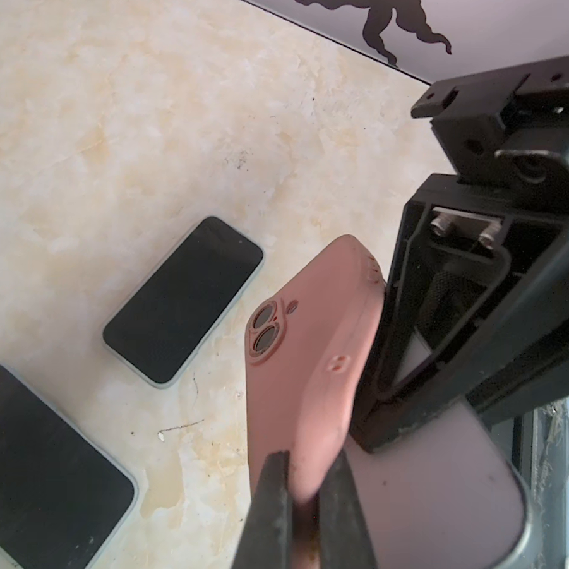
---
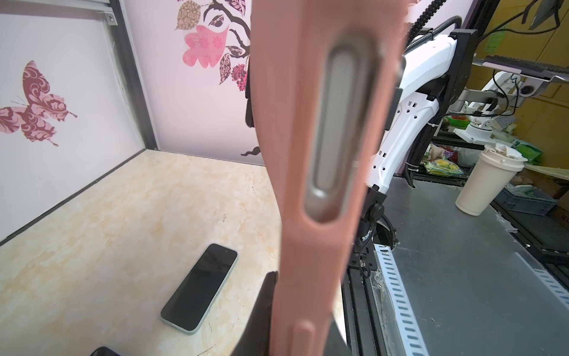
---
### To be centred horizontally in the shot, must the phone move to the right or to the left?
Right.

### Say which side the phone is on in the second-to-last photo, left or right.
Left.

